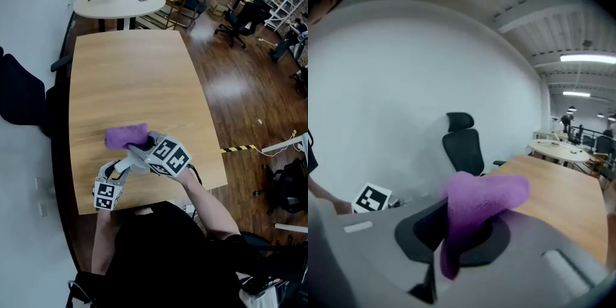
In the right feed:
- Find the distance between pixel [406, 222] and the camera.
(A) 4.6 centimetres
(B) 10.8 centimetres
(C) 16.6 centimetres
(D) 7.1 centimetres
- (A)
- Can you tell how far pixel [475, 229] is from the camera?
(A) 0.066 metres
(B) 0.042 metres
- (A)
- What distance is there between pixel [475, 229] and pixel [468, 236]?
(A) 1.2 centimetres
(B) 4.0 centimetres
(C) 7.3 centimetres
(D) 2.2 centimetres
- (A)
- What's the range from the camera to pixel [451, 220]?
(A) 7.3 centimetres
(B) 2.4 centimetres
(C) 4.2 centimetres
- (A)
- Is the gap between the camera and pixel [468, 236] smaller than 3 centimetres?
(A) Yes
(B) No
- (B)
